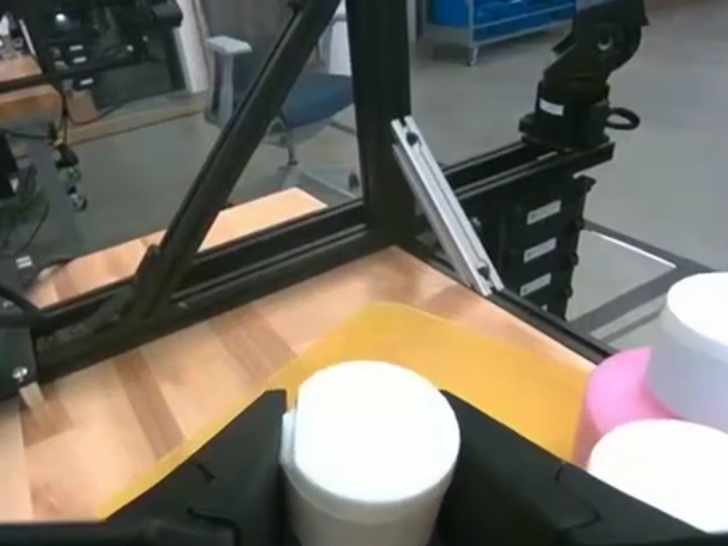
The depth of the white cap near (370, 449) is 8.2 centimetres.
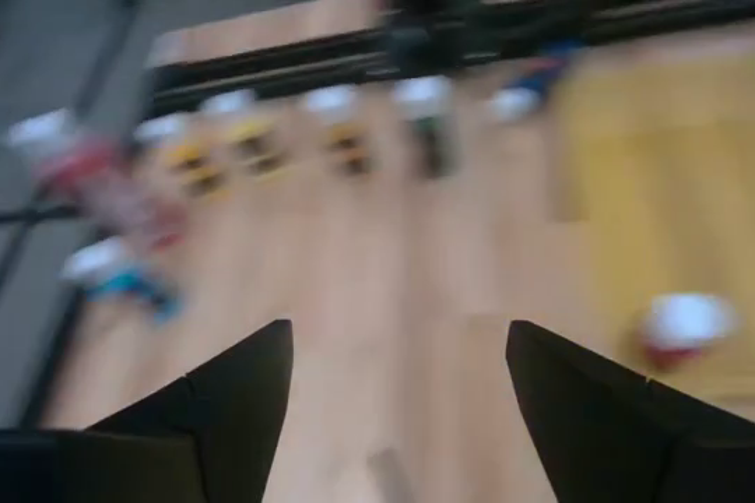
The depth of the small pink bottle near (76, 159) is 37.1 centimetres.
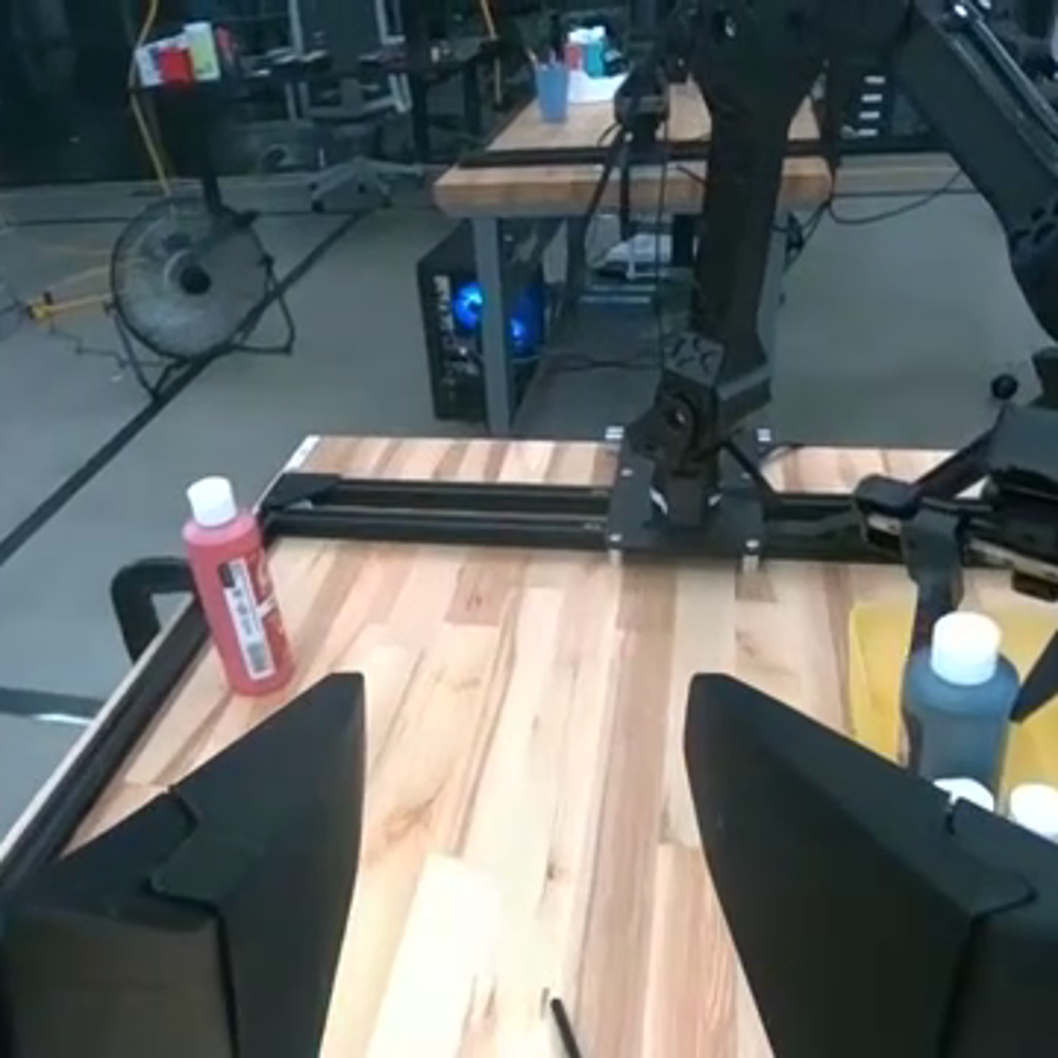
The depth of the white cap near (965, 645) is 43.5 centimetres.
